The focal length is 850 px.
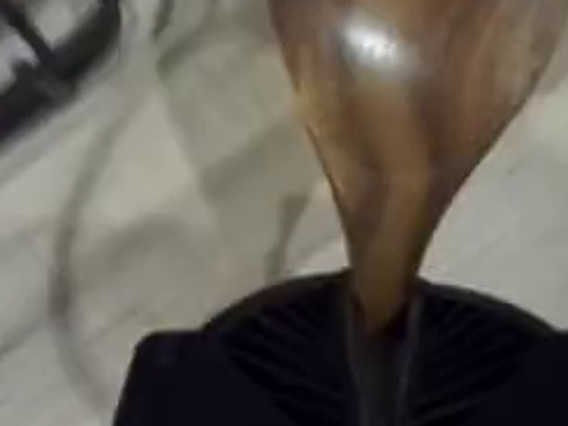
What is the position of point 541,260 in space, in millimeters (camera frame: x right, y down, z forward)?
(94, 17, 302)

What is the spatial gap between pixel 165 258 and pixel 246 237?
2.8cm

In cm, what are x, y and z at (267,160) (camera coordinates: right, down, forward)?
(-0.5, -1.8, 29.7)

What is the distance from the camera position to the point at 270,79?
298 mm

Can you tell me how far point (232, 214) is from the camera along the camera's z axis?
0.30 metres

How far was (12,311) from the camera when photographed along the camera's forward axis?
0.964 ft

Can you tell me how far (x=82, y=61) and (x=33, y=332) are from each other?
0.302 ft

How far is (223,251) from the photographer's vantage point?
0.974 feet

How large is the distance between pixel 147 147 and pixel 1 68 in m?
0.05

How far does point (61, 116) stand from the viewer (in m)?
0.29

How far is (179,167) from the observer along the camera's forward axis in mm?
296

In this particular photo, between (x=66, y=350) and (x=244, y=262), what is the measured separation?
0.07 metres

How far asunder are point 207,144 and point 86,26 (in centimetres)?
6.0

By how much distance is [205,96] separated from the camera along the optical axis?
0.973ft

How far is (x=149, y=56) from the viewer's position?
0.970 ft

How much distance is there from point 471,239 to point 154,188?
0.11m

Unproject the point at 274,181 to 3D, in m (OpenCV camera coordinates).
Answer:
(-0.003, -0.011, 0.298)

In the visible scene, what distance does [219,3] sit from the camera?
0.30 meters
